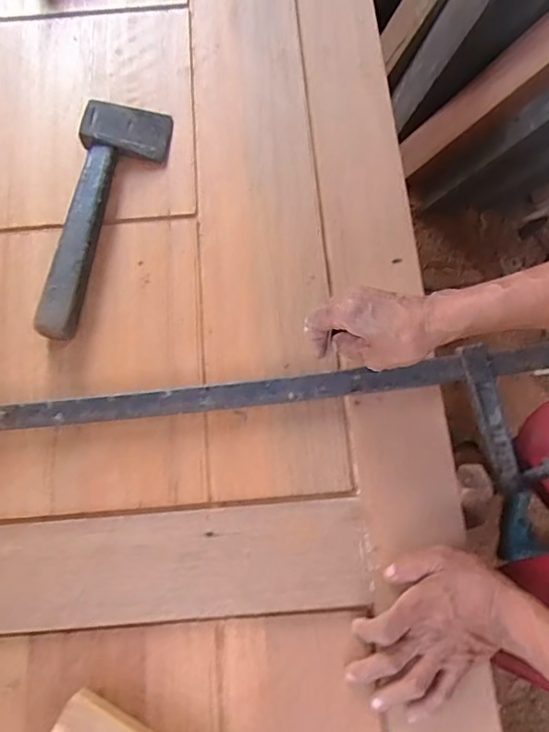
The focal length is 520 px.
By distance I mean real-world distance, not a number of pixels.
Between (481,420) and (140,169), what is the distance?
0.519 m

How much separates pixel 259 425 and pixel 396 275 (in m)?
0.243

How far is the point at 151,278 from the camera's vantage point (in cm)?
62.7

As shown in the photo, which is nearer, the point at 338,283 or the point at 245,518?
the point at 245,518

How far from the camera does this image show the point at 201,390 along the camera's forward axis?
57.3cm

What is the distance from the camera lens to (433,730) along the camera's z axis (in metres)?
0.494

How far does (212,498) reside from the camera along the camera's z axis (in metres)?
0.562

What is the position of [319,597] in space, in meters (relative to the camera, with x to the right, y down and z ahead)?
(0.045, 0.234, 0.528)

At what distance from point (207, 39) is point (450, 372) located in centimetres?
56.2

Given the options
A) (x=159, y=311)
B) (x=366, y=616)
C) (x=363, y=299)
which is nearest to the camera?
(x=363, y=299)

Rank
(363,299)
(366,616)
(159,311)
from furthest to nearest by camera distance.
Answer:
(159,311) → (366,616) → (363,299)

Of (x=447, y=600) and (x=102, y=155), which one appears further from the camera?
(x=102, y=155)

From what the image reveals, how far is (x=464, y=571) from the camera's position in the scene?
1.610 feet

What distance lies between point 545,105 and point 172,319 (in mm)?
926

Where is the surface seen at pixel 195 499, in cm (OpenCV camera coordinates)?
(-8.6, 14.5, 56.2)

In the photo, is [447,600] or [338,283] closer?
[447,600]

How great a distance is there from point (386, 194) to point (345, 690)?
0.552 m

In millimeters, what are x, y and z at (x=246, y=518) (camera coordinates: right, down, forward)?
(-30, 162, 550)

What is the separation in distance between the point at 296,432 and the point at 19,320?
35.4cm

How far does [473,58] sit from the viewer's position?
1.134 m

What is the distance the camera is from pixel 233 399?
0.570 m

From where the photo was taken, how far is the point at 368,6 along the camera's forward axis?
71.1 centimetres

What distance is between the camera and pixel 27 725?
0.503 m
